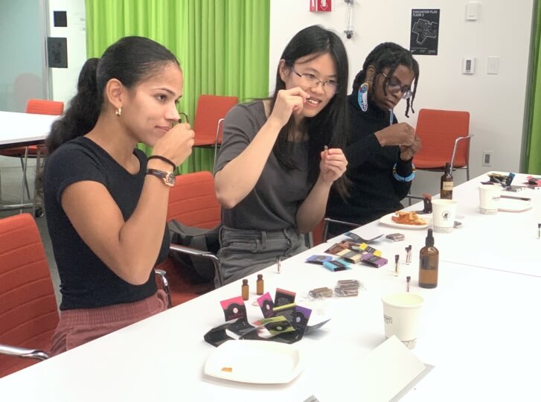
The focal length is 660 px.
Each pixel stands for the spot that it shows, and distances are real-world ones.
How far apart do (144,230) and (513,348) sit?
0.84 metres

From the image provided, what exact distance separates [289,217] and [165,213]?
80cm

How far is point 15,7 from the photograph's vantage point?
7234mm

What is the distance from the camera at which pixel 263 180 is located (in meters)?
2.25

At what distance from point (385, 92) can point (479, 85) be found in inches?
93.9

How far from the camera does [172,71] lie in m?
1.70

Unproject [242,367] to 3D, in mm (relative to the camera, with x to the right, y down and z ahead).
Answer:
(-52, 308, 1220)

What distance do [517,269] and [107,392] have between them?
124 centimetres

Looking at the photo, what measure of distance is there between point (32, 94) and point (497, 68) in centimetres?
507

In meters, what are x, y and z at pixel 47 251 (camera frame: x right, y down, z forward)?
(-1.42, 0.32, 4.18)

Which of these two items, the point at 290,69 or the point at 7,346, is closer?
the point at 7,346

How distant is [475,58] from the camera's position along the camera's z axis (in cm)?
495

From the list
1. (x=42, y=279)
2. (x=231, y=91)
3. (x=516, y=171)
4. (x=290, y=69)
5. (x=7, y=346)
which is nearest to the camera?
(x=7, y=346)

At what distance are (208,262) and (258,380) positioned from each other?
3.64ft

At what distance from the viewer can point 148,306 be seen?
1714 mm

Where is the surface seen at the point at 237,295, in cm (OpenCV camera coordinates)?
(-8, 23, 161)

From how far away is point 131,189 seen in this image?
1719 mm

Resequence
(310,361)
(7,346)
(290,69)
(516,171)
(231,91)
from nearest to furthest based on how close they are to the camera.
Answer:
(310,361), (7,346), (290,69), (516,171), (231,91)

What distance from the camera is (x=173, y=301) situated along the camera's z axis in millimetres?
2275

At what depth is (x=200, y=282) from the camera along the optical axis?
2.39 m

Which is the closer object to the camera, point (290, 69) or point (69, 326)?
point (69, 326)

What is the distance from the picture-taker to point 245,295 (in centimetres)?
160

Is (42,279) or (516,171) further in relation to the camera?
(516,171)
